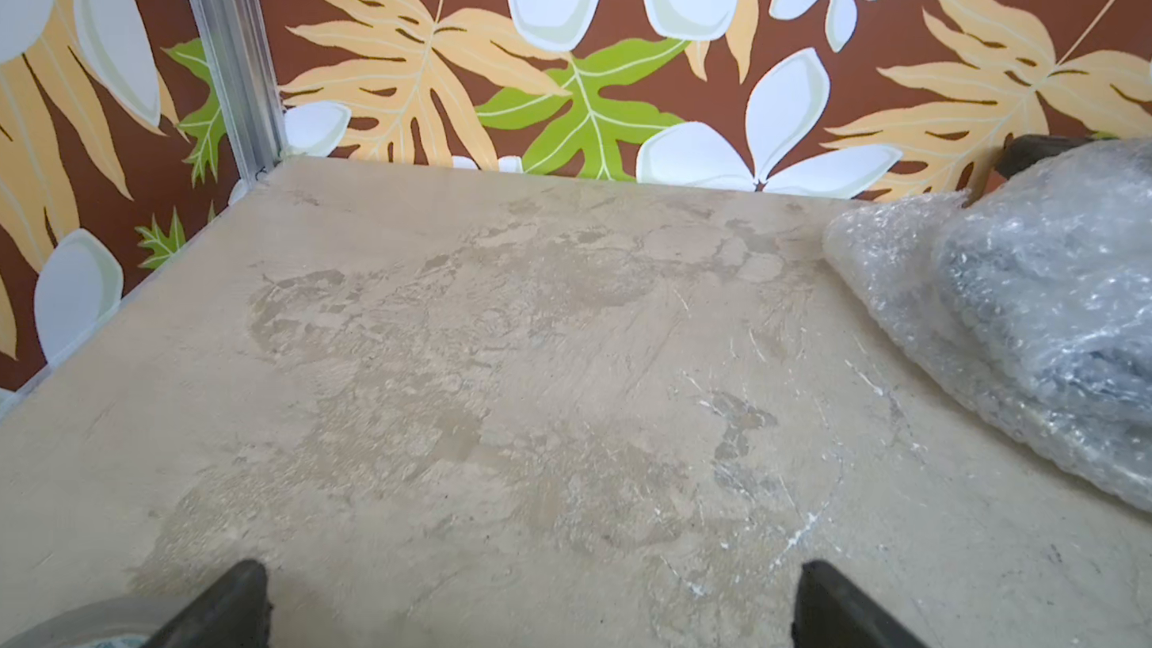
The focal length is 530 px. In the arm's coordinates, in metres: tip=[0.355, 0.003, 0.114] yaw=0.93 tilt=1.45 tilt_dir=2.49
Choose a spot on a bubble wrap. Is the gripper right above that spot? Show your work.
Bubble wrap: pixel (1092, 303)
Going straight down, the gripper lands: below the image
Error right in the image ≈ 0.240 m
Error up in the image ≈ 0.134 m
Image right, in the arm's axes = (cos(yaw), sin(yaw)) = (cos(0.93), sin(0.93)) = (0.598, 0.802)
Image up, in the arm's axes = (-sin(yaw), cos(yaw)) = (-0.802, 0.598)
Move = error right · image right + error up · image up = 0.240 · (0.598, 0.802) + 0.134 · (-0.802, 0.598) = (0.036, 0.273) m
Target = tip + move = (0.355, 0.003) + (0.036, 0.273) = (0.391, 0.276) m
Length of the move = √(0.036² + 0.273²) = 0.275 m
Lined up (within 0.02 m)? 0.275 ≥ 0.02, so no
